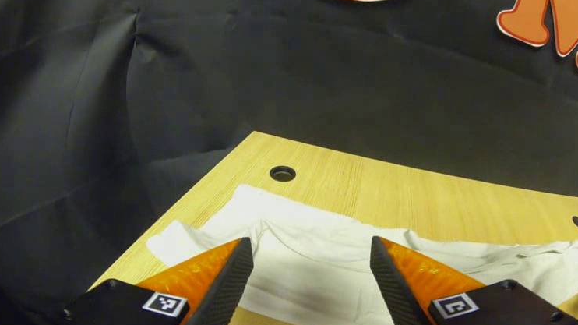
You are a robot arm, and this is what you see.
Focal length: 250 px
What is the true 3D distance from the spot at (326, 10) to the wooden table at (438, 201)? about 502 millimeters
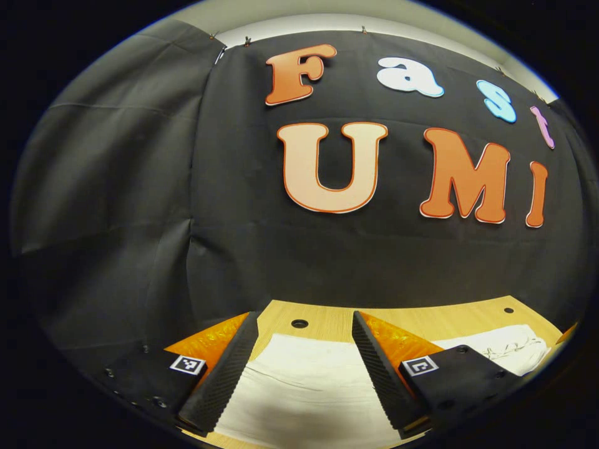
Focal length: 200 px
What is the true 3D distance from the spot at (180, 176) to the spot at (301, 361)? about 796 millimeters
